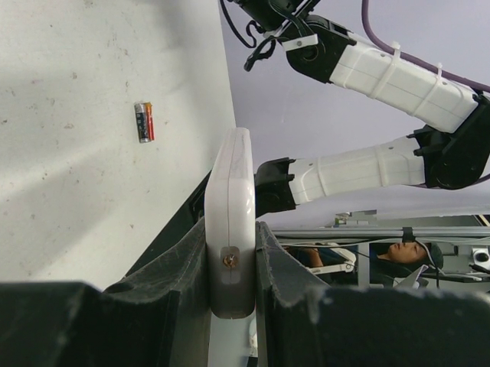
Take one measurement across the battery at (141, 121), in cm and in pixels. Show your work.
Real span ≈ 4.3 cm
Opposite edges: (139, 103), (145, 142)
Span in pixels = √((145 - 139)² + (142 - 103)²) = 39 px
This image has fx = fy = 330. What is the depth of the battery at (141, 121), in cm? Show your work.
Distance = focal length × real span / span in pixels = 330 × 4.3 / 39 = 36.4 cm
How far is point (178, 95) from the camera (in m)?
0.475
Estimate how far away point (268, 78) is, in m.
0.776
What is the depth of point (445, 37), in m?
0.668
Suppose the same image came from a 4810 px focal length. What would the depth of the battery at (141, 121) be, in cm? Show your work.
Distance = focal length × real span / span in pixels = 4810 × 4.3 / 39 = 530.3 cm
